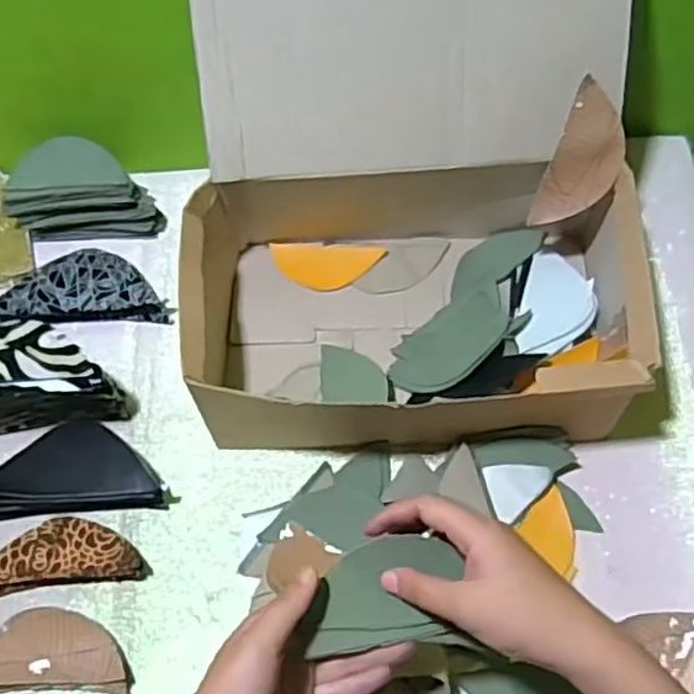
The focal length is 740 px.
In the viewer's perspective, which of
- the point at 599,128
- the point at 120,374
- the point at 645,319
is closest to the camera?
the point at 645,319

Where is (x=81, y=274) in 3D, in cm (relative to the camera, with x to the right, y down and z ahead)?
(-23.4, -6.2, 66.1)

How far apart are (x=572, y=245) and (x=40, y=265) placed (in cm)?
48.5

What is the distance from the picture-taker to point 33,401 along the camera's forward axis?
22.76 inches

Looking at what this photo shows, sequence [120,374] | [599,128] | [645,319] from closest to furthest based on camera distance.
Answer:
[645,319], [599,128], [120,374]

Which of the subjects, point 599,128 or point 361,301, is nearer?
point 599,128

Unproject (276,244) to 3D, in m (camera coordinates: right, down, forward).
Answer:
(-0.064, -0.091, 0.683)

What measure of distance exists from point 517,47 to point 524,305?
0.642 ft

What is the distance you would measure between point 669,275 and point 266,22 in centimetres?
38.9

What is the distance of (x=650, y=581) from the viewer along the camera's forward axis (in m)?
0.52

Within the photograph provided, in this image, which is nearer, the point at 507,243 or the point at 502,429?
the point at 502,429

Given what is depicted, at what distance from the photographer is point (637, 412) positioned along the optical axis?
0.57 meters

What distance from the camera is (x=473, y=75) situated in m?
0.57

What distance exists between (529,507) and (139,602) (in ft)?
0.98

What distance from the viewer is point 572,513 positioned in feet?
1.81

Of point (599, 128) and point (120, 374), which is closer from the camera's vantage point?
point (599, 128)

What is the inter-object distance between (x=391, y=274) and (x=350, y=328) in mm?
65

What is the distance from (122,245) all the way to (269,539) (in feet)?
1.07

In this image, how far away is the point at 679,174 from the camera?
2.244 feet

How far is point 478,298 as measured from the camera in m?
0.65

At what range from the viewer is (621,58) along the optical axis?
0.56m

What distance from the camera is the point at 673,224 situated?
2.160 feet

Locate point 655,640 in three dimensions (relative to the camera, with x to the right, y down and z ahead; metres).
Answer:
(0.214, 0.205, 0.502)
